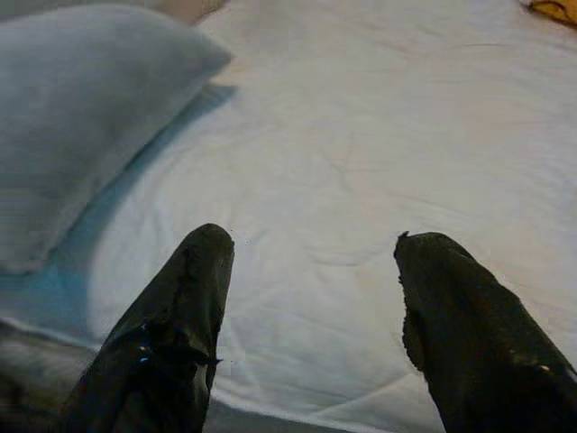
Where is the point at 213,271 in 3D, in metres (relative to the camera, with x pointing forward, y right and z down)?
(0.079, -0.016, 0.012)

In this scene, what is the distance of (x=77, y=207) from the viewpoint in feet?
1.116

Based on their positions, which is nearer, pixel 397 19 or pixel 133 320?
pixel 133 320

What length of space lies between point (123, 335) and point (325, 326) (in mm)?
259

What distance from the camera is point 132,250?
36.5cm

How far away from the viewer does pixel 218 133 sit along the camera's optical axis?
0.485m

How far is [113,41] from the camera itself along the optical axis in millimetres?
388

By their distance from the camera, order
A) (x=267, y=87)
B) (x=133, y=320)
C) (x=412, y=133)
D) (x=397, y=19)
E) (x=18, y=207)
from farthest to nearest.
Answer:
(x=397, y=19) → (x=267, y=87) → (x=412, y=133) → (x=18, y=207) → (x=133, y=320)

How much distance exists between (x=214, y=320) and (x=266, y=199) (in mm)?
316

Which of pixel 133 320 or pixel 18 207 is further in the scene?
pixel 18 207

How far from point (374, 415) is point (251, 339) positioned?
117 millimetres

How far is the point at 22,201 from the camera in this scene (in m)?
0.290

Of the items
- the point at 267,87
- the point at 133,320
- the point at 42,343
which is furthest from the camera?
the point at 267,87

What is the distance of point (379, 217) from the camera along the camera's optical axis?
0.362 meters

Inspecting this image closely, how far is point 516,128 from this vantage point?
45.2 centimetres

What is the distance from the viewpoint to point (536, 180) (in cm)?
38.1

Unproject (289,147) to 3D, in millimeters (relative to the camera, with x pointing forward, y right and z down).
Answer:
(455, 3, -83)

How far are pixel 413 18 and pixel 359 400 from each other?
78.1 centimetres

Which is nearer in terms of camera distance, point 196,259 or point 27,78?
point 196,259

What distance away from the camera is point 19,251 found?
286mm

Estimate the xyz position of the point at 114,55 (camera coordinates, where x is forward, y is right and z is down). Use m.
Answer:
(0.382, -0.183, -0.167)

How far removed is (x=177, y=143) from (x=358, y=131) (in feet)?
0.770

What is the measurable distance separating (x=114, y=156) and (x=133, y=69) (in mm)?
99
